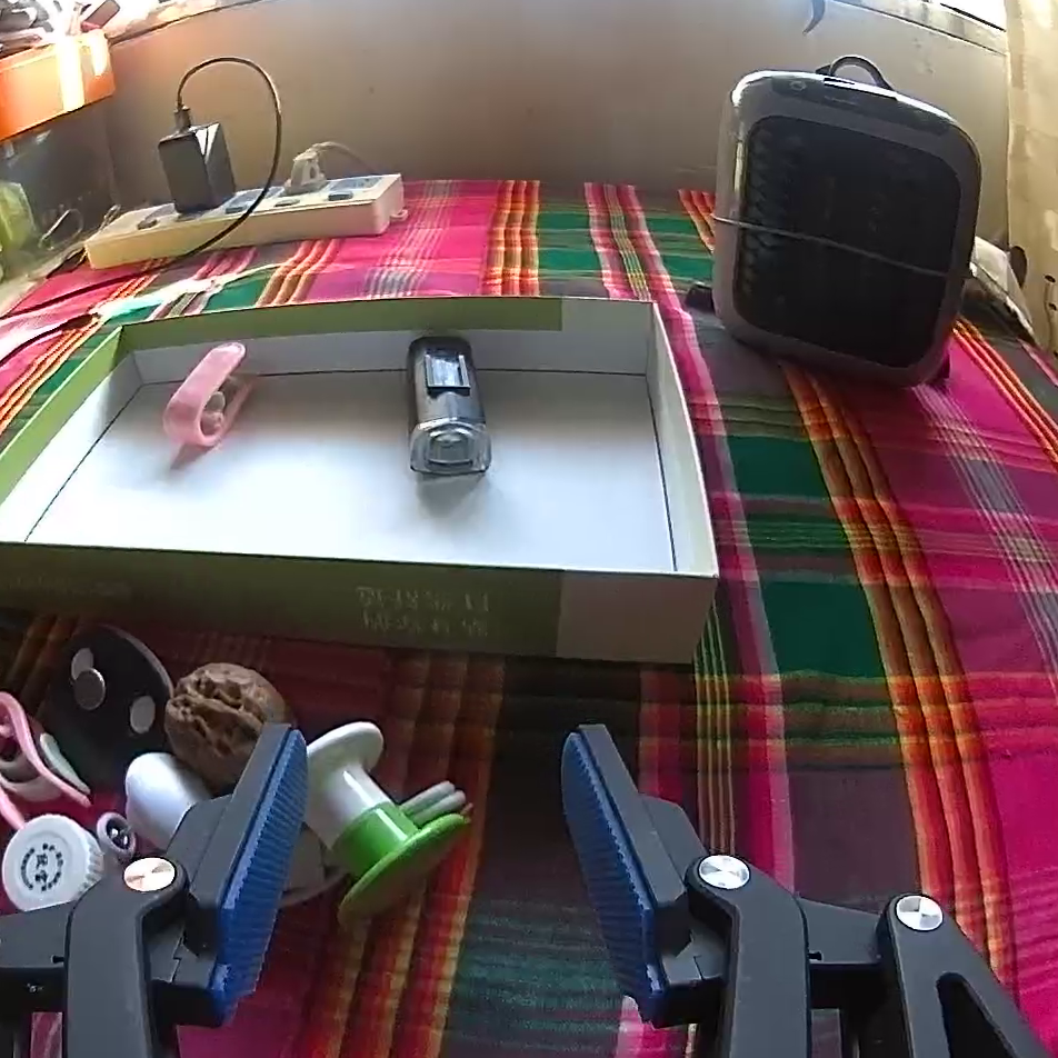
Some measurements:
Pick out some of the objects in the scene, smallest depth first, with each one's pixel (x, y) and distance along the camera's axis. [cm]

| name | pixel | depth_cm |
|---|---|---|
| white bottle cap | [51, 859] | 13.2 |
| brown walnut | [216, 716] | 14.7 |
| pink clip | [208, 401] | 25.1 |
| white power strip | [367, 205] | 40.9 |
| black power adapter | [198, 170] | 42.5 |

